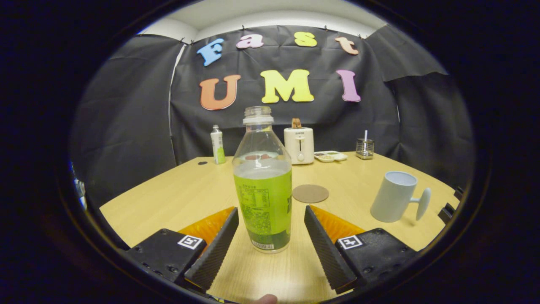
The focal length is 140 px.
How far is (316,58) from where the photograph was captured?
2.271 ft

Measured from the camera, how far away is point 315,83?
28.99 inches

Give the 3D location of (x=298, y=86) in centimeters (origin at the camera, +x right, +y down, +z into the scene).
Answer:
(15.9, -49.6, 75.2)

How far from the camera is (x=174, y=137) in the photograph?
2.466ft

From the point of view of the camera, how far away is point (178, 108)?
0.714 m

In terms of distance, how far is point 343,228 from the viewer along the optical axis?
88mm

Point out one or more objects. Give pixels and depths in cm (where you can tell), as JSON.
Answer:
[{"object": "wire holder", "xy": [365, 148]}, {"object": "shallow tray", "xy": [330, 156], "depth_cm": 59.4}, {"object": "bottle", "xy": [262, 185], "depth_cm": 11.8}, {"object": "round brown coaster", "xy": [310, 193], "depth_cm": 31.7}, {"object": "white cup", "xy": [394, 196]}, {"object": "white toaster", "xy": [298, 145], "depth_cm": 53.1}]

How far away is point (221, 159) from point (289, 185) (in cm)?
55.0

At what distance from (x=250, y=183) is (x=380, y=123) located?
107.2cm

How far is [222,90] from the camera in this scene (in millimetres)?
764

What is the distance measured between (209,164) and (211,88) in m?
0.598

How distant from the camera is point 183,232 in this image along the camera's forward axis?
0.074m

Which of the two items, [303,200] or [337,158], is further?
[337,158]

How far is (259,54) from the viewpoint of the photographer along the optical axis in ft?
2.327

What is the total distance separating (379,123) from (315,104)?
53.9 centimetres

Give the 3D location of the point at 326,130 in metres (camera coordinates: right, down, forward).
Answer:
(0.326, -0.173, 0.790)

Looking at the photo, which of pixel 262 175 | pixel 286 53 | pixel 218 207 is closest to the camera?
pixel 262 175

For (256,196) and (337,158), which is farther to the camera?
(337,158)
